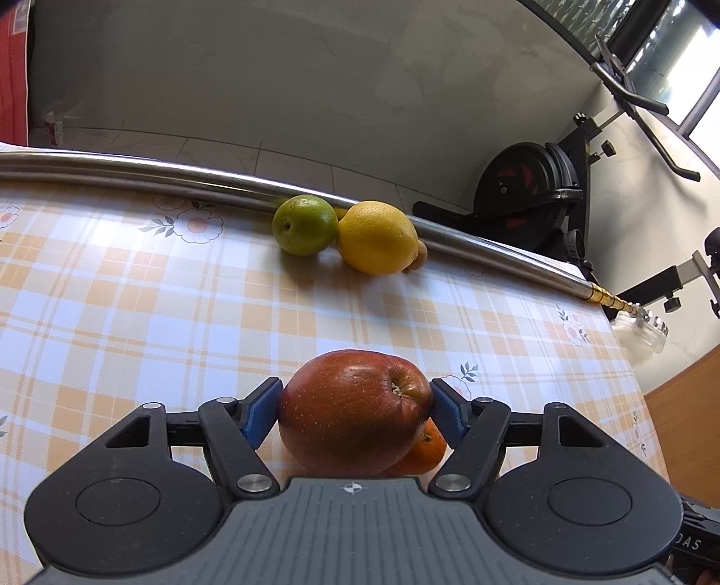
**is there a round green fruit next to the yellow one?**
yes, there is

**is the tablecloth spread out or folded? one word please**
spread

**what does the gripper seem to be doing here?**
it seems to be picking up a red apple from the table.

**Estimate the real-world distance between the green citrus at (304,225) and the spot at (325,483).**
About 193mm

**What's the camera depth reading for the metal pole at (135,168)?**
About 212mm

